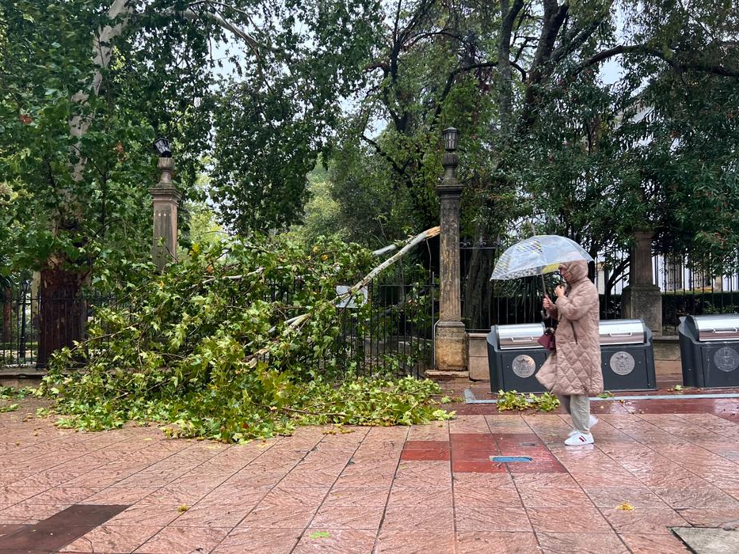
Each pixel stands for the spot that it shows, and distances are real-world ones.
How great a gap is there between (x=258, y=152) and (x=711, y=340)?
12581mm

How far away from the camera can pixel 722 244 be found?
399 inches

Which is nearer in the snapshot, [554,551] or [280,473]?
[554,551]

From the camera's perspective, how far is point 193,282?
9221mm

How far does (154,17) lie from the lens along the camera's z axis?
13787 millimetres

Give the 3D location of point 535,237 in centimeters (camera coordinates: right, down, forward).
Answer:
(181, -43, 685)

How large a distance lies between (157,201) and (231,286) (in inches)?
136

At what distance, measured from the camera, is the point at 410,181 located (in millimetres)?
18091

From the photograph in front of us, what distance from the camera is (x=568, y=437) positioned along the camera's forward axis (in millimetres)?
6064

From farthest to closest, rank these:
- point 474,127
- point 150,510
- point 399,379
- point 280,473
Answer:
point 474,127
point 399,379
point 280,473
point 150,510

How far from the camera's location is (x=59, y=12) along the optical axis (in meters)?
12.0

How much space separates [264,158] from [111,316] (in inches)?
381

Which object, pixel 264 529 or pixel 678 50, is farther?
pixel 678 50

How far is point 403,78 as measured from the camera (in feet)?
64.9

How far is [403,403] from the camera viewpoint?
7490mm

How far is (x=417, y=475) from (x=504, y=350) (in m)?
4.15

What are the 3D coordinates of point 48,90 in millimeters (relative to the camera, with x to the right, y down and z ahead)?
(-5460, -3174, 10468)

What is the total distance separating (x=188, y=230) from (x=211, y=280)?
6.84 metres

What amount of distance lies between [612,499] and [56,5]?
13.2m

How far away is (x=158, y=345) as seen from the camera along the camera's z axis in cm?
842

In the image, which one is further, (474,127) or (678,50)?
(474,127)

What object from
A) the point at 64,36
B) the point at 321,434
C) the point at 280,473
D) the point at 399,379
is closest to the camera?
the point at 280,473

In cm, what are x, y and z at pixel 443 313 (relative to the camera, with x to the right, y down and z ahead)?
(129, 63, 1097)
